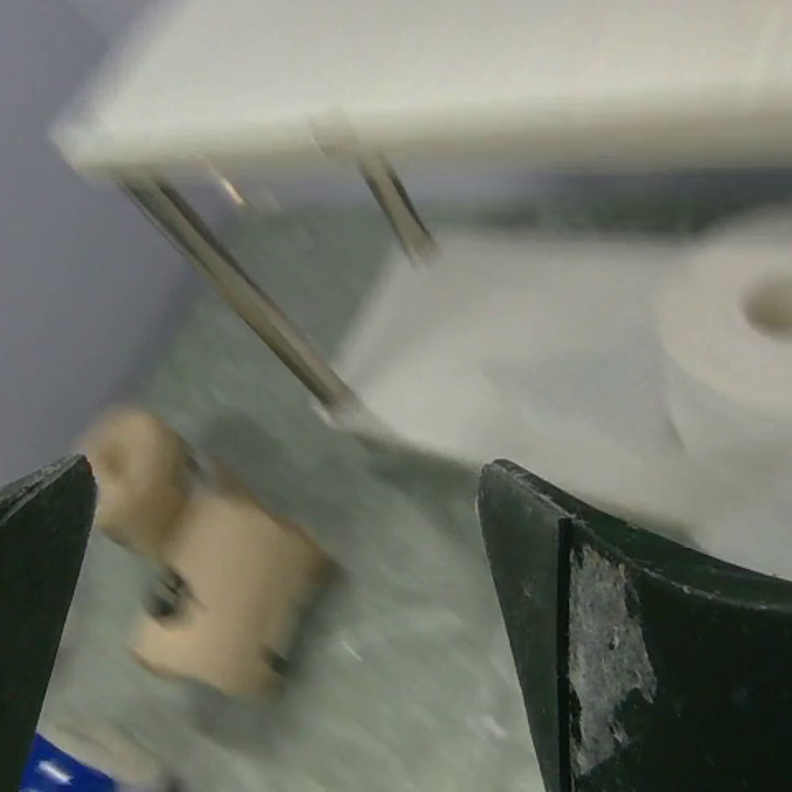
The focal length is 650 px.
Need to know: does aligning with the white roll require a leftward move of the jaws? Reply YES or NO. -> NO
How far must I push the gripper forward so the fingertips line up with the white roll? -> about 5.1 inches
